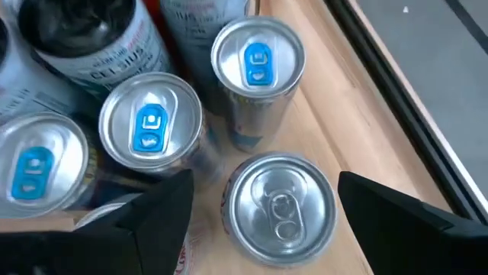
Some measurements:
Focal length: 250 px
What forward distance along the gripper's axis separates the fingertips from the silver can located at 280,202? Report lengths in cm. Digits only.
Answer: 0.9
